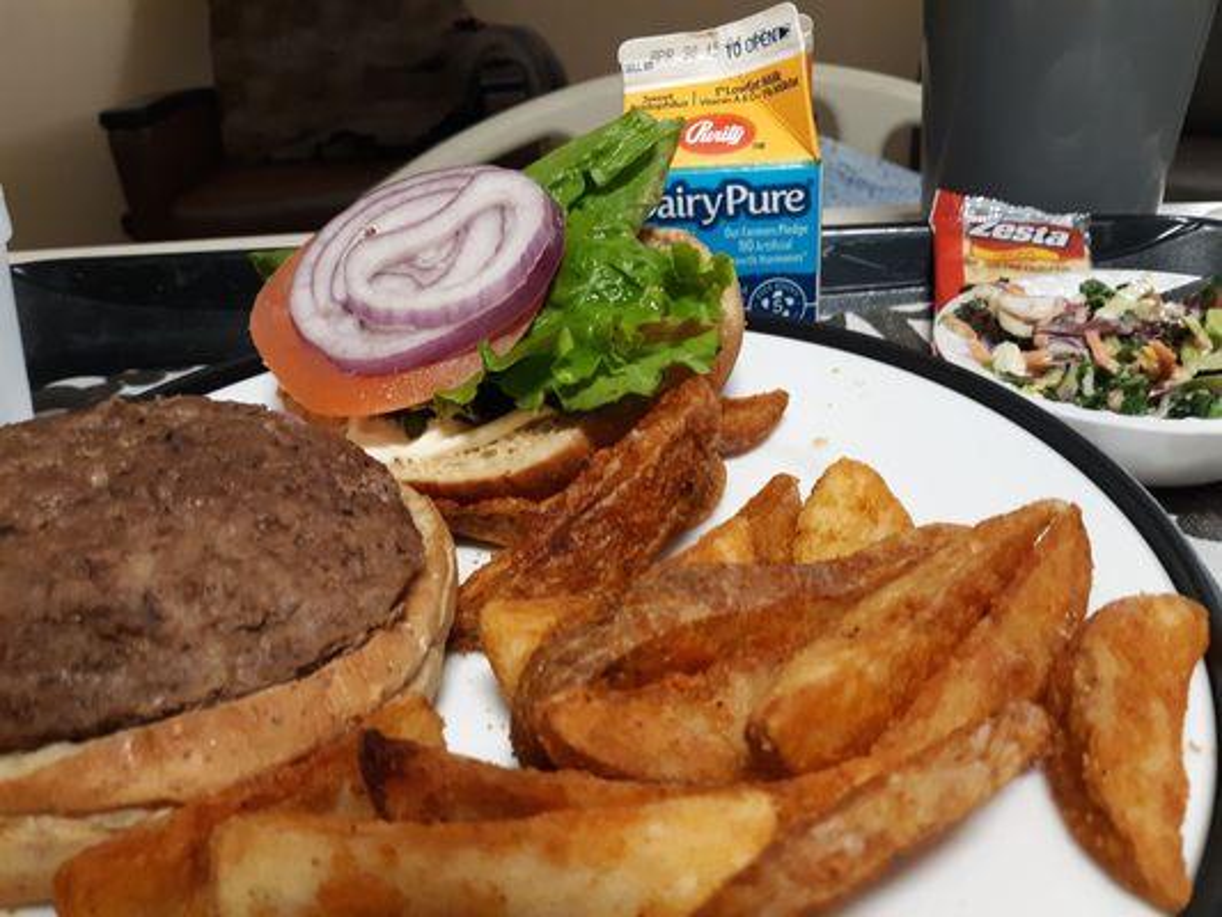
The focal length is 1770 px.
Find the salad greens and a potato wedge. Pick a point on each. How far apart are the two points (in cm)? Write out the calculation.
Salad greens: pixel (604, 285), depth ≈ 42.2 cm
Potato wedge: pixel (702, 624), depth ≈ 31.7 cm
Offset in the image plane ≈ 7.3 cm
Depth offset = 42.2 − 31.7 = 10.5 cm
Distance = √(offset in the image plane² + depth offset²) = √(7.3² + 10.5²) = 12.8 cm
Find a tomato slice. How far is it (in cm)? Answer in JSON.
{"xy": [345, 383], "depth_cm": 40.9}
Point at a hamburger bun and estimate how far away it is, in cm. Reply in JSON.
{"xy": [526, 434], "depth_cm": 40.9}
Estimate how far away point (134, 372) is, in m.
0.53
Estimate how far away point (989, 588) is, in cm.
32.5
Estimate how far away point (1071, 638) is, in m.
0.33
